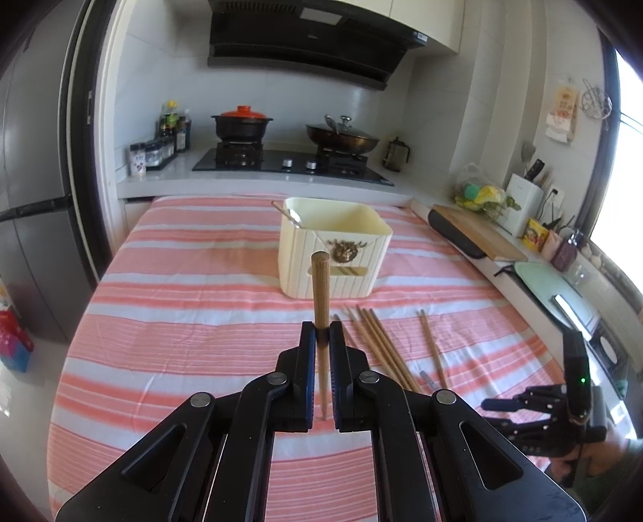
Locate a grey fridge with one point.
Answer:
[35, 181]

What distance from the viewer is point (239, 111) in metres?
0.80

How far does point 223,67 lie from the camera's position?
0.85 meters

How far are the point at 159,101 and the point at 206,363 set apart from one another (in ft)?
3.71

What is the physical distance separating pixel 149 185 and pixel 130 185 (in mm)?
72

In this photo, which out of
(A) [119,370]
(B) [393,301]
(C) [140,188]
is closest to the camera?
(A) [119,370]

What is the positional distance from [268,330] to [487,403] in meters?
0.32

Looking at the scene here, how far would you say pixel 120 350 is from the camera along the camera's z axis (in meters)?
0.24

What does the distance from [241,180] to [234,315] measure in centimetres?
48.2

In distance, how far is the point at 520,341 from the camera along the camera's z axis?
0.38 m

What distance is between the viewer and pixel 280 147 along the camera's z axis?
3.886 feet

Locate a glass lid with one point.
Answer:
(349, 128)

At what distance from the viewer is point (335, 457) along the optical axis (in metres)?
0.20

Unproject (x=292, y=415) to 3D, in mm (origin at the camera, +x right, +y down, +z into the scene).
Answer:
(-8, 45, 65)

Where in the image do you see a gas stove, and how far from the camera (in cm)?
(289, 163), 82.8 cm

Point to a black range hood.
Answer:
(309,44)

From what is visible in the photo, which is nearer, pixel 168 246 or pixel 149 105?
pixel 168 246

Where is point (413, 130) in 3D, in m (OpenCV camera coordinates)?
(0.509, -0.730, 1.129)

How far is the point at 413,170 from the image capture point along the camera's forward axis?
1.17m

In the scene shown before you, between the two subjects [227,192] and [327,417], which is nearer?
[327,417]

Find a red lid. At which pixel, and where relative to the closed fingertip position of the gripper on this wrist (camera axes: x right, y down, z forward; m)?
(244, 112), offset (-0.290, -0.626, 0.663)

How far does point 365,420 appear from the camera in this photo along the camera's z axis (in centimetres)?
6.4

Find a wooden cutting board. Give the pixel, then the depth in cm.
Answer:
(478, 231), 65.1 cm
